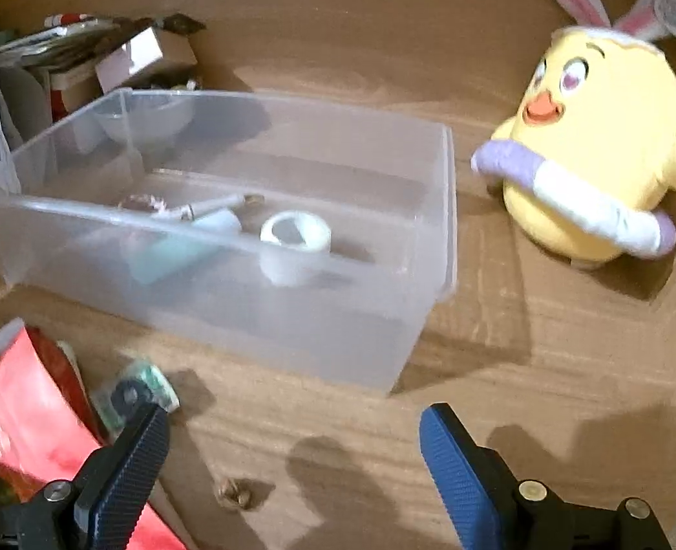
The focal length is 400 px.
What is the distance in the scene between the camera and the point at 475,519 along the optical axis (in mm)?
69

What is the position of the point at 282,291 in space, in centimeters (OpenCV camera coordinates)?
(-2.0, 0.6, 14.5)

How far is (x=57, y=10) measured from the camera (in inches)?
11.94

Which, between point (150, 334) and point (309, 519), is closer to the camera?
point (309, 519)

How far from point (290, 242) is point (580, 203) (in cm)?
16.8

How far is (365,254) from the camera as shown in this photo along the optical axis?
9.92 inches

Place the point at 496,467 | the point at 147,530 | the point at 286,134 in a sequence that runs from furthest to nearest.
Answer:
the point at 286,134
the point at 147,530
the point at 496,467

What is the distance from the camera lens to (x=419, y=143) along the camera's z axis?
0.250 meters

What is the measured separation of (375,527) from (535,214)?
0.210 meters

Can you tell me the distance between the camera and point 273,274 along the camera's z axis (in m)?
0.140

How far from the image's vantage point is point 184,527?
0.115m

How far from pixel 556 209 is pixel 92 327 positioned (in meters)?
0.271

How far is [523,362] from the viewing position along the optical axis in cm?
19.9

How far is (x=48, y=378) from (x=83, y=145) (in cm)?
19.9

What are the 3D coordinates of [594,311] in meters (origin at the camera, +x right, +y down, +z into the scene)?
(0.181, 0.021, 0.237)

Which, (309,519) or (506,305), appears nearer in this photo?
(309,519)

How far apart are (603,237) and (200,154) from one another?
11.29 inches

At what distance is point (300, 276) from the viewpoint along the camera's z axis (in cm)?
13.8

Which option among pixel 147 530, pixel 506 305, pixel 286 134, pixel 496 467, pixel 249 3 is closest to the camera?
pixel 496 467

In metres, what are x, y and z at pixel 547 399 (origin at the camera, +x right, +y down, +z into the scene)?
(0.112, 0.062, 0.183)

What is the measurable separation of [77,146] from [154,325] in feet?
0.520

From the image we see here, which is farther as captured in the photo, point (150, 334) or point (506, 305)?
point (506, 305)

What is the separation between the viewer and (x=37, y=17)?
305 mm
